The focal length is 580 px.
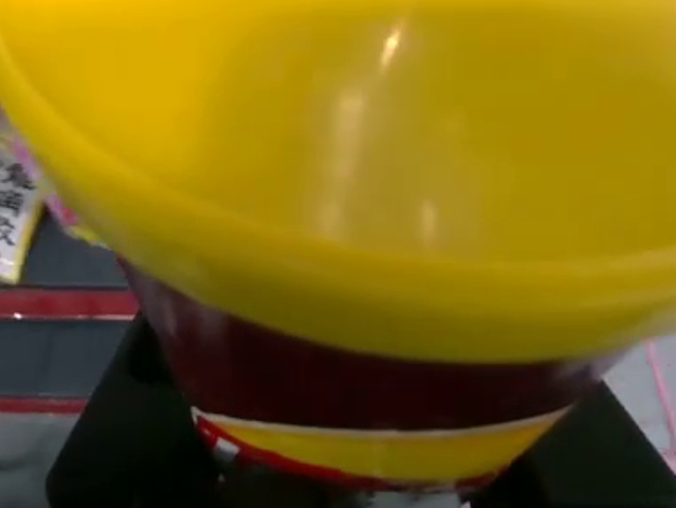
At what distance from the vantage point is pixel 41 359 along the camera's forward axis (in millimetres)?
986

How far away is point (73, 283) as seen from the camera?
65.9 cm

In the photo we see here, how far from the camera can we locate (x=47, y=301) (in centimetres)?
66.2

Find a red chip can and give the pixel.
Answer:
(426, 141)

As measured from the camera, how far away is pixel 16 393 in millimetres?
963

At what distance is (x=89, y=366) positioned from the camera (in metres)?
0.997

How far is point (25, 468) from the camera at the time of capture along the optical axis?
97.7 cm
